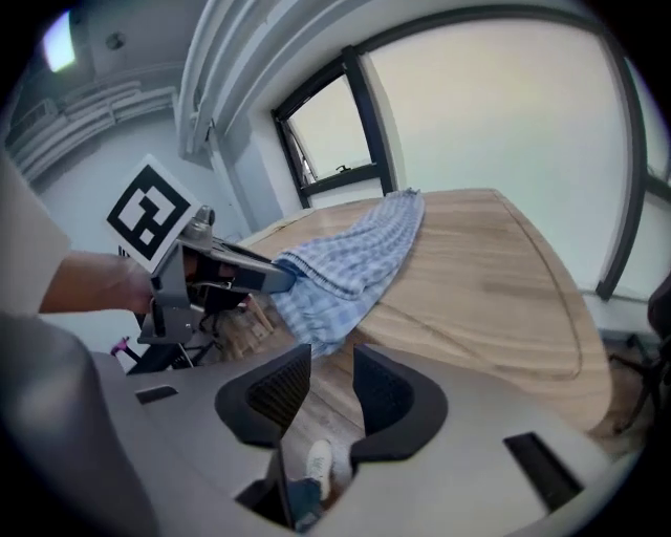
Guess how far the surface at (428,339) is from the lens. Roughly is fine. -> 0.11 m.
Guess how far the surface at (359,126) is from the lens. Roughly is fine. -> 0.95 m.
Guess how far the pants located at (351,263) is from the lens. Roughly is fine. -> 0.20 m.
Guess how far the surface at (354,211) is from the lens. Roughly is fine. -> 0.63 m.
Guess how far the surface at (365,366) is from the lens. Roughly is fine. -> 0.09 m.
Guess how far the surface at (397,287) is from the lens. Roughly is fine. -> 0.18 m.
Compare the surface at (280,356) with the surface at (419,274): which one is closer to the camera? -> The surface at (280,356).
